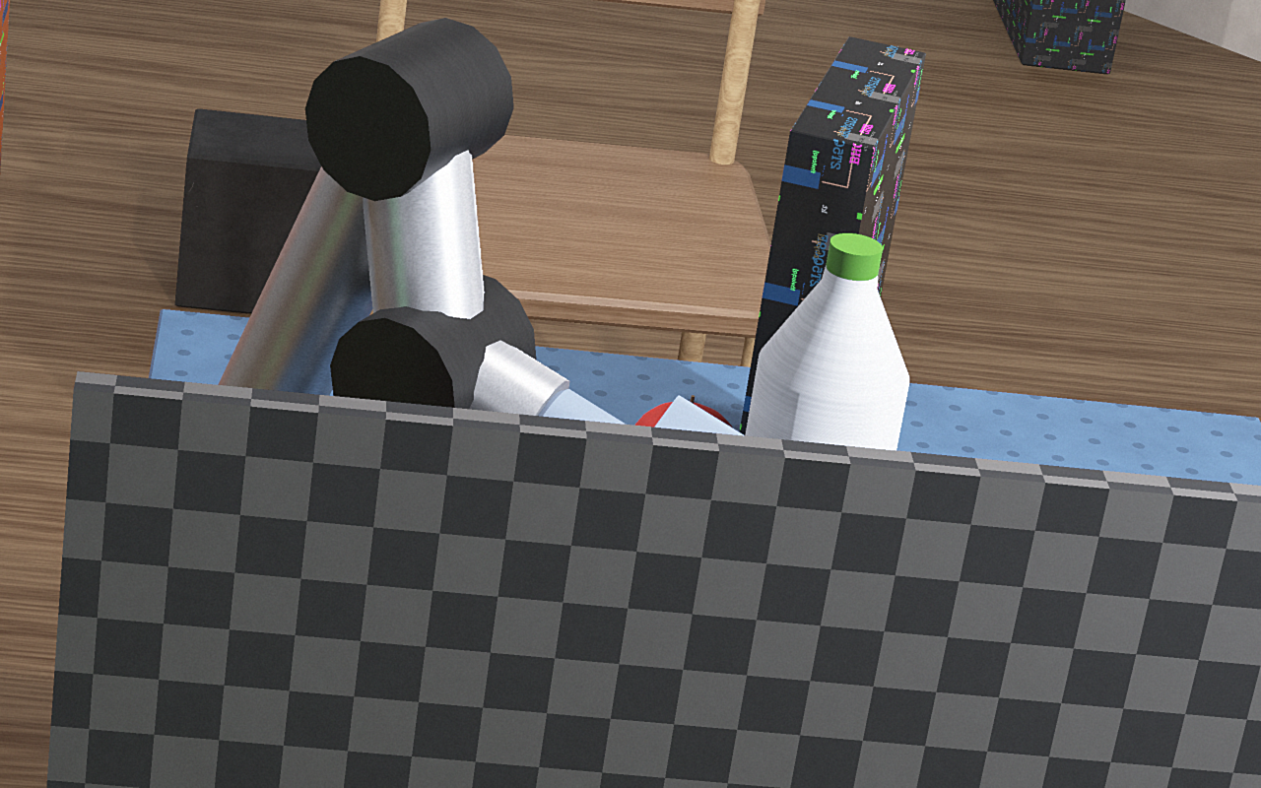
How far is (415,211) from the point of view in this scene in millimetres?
1786

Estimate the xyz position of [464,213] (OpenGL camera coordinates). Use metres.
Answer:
(-0.091, 0.099, -1.800)

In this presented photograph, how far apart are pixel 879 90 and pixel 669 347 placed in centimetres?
218.4

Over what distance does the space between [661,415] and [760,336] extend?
0.138 m

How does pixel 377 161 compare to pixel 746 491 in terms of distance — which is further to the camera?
pixel 377 161

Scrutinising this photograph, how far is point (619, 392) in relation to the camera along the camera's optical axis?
2351mm

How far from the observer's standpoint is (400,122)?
176.2cm

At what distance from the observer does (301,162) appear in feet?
13.463

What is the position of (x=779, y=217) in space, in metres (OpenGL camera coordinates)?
(0.092, 0.109, -2.026)

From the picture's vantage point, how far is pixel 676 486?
164.4cm

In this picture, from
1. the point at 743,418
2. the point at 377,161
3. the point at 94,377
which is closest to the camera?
the point at 94,377

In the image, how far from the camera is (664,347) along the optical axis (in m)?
4.260

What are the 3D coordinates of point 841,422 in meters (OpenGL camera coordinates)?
(0.120, -0.016, -1.853)

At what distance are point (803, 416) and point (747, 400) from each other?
228mm

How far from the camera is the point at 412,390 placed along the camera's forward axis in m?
1.786

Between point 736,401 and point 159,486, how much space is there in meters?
0.800

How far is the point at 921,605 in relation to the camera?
1683 mm

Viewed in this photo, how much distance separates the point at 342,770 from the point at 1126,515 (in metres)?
0.427

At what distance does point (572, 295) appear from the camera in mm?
3255

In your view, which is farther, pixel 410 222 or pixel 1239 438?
pixel 1239 438

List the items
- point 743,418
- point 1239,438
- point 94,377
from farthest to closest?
point 1239,438
point 743,418
point 94,377

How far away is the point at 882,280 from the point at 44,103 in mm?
2710

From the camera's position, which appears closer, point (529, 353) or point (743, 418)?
point (529, 353)
